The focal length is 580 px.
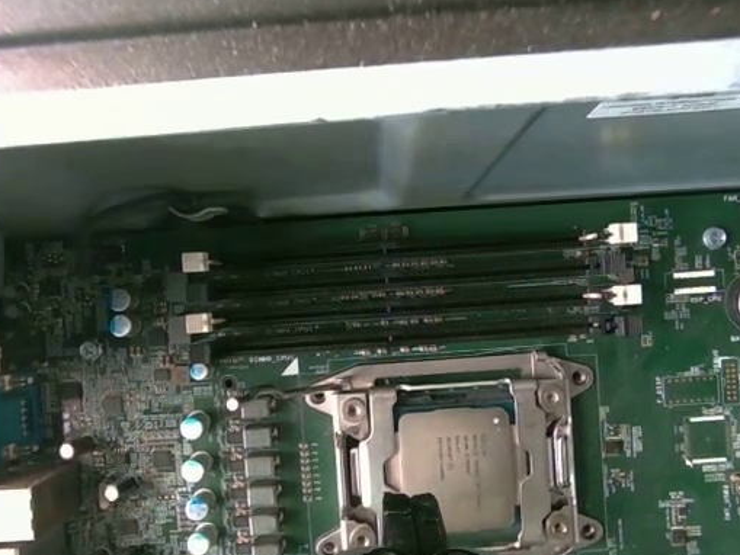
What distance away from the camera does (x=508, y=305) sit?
0.20m

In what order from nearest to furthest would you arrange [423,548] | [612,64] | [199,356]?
[612,64]
[423,548]
[199,356]

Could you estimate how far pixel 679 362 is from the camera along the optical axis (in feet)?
0.67

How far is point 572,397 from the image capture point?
8.05 inches

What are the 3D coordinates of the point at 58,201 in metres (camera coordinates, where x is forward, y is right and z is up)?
(0.161, -0.087, 0.021)

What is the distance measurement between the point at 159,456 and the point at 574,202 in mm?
176

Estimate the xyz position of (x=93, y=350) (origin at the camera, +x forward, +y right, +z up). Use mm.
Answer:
(207, -100, -27)

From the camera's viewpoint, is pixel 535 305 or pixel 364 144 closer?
pixel 364 144

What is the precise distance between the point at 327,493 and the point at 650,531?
11.8cm

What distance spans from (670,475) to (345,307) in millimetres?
133

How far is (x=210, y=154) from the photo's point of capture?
5.37 inches

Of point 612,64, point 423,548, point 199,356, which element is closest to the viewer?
point 612,64

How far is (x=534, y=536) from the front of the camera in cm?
19.6

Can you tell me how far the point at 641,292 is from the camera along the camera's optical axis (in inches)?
8.06

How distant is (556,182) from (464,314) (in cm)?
5.5

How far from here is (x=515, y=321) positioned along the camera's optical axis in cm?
20.3

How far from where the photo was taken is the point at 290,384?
8.14 inches

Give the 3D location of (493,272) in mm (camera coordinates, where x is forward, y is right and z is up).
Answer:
(204, 44, 2)

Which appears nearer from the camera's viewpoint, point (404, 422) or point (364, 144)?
point (364, 144)

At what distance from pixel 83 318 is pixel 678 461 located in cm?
22.2

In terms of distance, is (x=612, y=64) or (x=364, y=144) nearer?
(x=612, y=64)

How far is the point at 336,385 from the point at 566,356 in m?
0.08

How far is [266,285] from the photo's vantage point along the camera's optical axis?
20.6 cm
